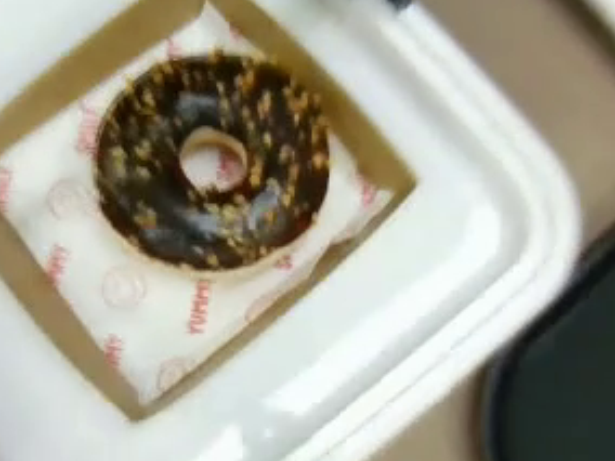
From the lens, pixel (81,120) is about 32.6 cm away.
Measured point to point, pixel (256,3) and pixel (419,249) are 12.2 cm apart.
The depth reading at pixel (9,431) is 29.9 cm.
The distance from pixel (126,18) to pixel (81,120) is 4.9 cm.
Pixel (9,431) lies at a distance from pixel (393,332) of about 16.3 cm.
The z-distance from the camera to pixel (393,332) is 31.9 cm.
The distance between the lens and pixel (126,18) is 31.2 cm.
